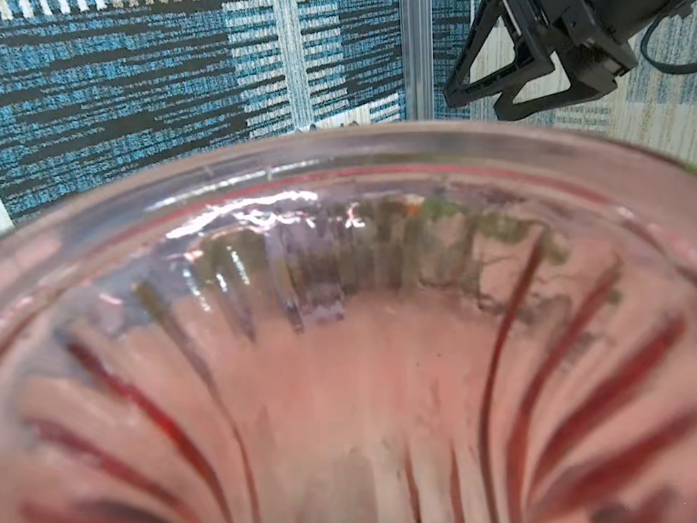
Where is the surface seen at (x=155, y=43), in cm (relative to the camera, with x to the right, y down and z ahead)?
(-18.0, -19.1, 46.7)

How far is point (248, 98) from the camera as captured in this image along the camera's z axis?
1.816 ft

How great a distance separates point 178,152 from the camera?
501mm

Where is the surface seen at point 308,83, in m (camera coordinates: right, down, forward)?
(-0.049, -0.210, 0.616)

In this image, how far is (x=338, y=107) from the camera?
2.178 feet

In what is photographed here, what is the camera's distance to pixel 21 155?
399mm

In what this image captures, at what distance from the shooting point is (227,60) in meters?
0.526

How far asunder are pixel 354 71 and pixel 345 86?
2.6cm

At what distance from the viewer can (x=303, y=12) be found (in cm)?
59.0

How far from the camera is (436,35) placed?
712 millimetres

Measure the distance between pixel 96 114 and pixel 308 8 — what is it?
0.942ft

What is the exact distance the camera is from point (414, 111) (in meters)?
0.778

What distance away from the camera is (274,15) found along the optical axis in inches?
22.03

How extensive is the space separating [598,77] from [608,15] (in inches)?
1.58

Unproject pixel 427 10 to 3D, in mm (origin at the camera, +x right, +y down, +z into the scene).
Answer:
(117, -342, 704)

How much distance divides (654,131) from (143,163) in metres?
0.578

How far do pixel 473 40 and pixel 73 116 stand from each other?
0.337 meters
